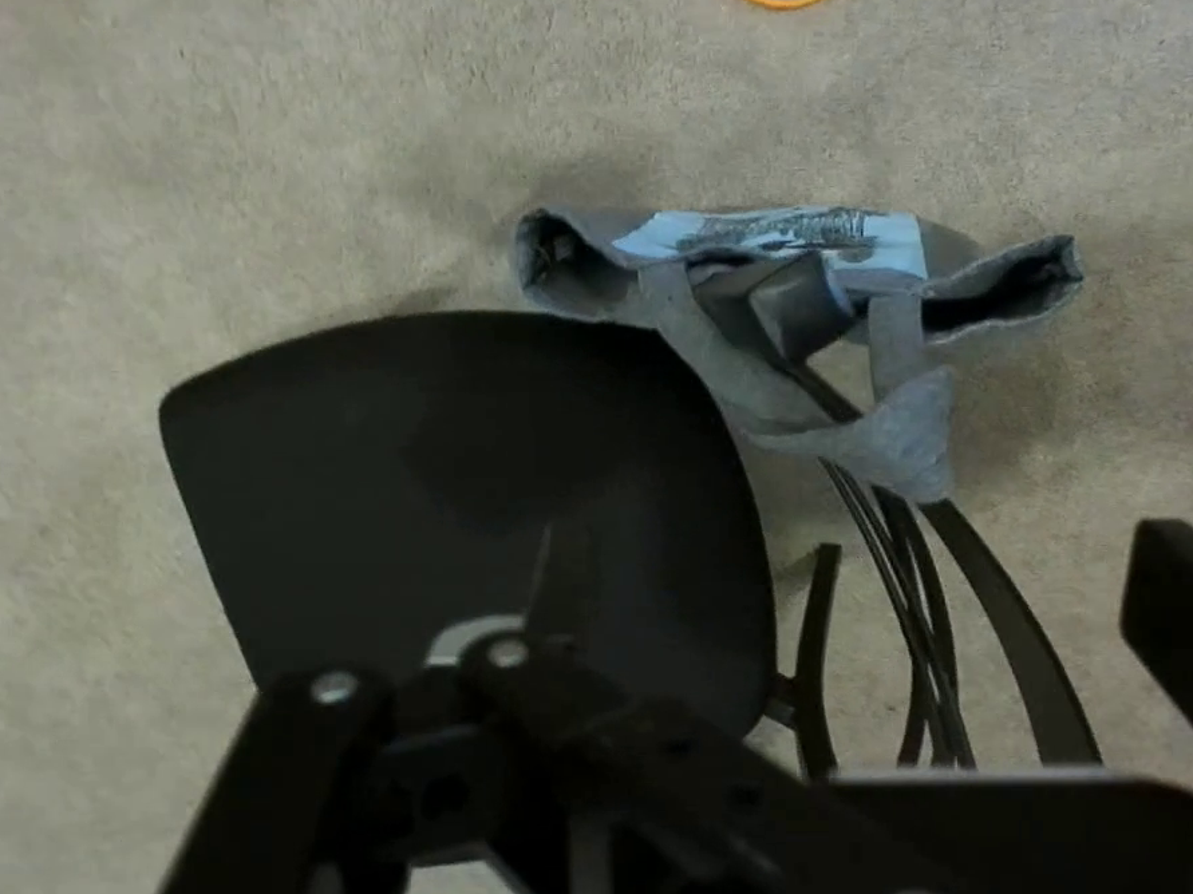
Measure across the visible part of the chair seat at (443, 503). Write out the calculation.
Real size ≈ 45.4 cm
Edges: (174, 476), (763, 537)
Size in the image = √((763 - 174)² + (537 - 476)²) = 592 px
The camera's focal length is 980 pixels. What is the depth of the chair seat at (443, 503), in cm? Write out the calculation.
Distance from the camera = focal length × real size / size in the image = 980 × 45.4 / 592 = 75.2 cm
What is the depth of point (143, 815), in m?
1.428
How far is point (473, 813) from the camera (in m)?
0.117
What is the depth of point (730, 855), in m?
0.078
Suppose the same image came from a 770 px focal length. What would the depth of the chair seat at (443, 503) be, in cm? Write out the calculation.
Distance from the camera = focal length × real size / size in the image = 770 × 45.4 / 592 = 59.1 cm
